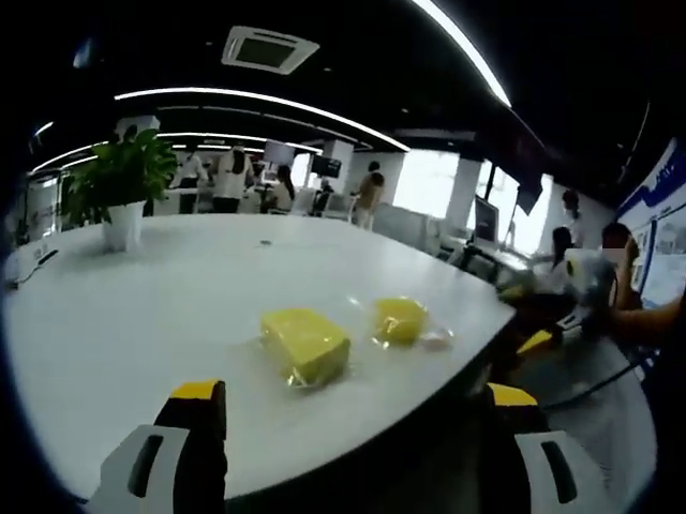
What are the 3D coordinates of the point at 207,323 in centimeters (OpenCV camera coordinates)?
(-19.7, 5.9, 25.4)

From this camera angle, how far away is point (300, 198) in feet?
9.21

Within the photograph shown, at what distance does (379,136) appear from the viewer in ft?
14.49

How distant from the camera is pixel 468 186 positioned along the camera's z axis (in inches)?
170.11

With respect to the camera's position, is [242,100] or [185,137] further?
[185,137]

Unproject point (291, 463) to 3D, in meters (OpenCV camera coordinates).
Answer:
(-0.050, 0.143, 0.129)

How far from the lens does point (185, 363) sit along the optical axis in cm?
18.4

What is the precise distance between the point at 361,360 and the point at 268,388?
0.396 feet

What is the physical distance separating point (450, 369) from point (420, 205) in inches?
218.74

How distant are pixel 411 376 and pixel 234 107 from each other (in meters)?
5.75

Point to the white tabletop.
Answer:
(128, 321)

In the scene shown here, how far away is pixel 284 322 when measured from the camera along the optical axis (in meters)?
0.24

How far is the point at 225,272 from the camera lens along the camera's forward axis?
0.40m

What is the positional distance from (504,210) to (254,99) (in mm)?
5578

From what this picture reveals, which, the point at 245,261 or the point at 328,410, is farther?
the point at 245,261

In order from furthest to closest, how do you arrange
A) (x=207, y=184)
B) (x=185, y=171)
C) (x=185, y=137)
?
(x=185, y=137) → (x=185, y=171) → (x=207, y=184)

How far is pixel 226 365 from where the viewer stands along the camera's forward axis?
0.671 feet

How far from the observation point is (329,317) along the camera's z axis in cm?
34.7
